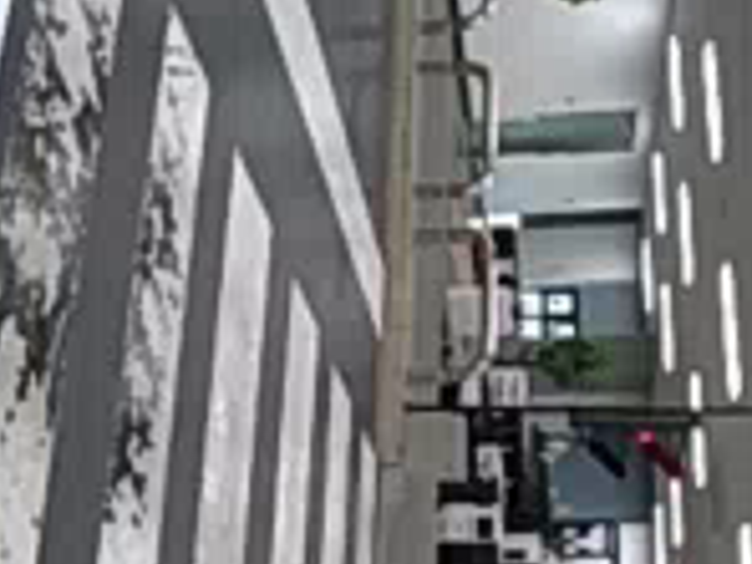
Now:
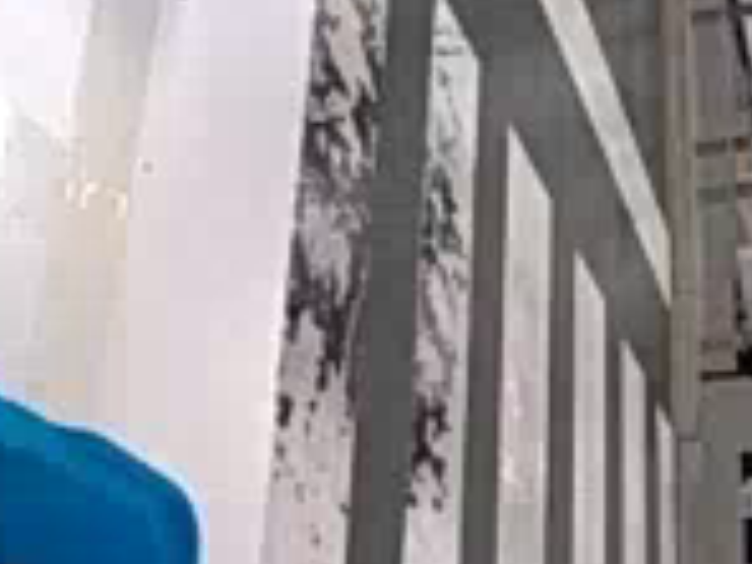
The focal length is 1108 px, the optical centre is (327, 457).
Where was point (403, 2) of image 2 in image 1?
[136, 16]
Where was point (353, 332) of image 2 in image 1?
[58, 344]
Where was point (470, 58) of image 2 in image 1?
[200, 80]
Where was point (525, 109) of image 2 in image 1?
[253, 135]
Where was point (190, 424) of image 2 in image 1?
out of view
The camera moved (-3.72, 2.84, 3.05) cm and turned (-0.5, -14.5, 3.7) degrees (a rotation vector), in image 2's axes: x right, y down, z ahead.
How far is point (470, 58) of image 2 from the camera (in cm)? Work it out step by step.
Match in image 1: (200, 80)
Lens distortion: small
Corrected for the turn = (200, 80) rotated by (0.5, 14.5, -3.7) degrees = (457, 69)
Parallax in x = 457 - 470 = -13 px
Pixels from centre = 457 - 327 = 130 px
Depth = (focal length · move right - pixels from centre · move ahead) / parallax = (1108 · (-3.72) - 130 · 3.05) / (-13) = (-4121.76 - 396.5) / (-13) = -4518.26 / (-13) = 347.6 cm
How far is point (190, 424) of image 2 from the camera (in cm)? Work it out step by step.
Match in image 1: out of view, so can't triangulate
Depth ≈ 57.5 cm
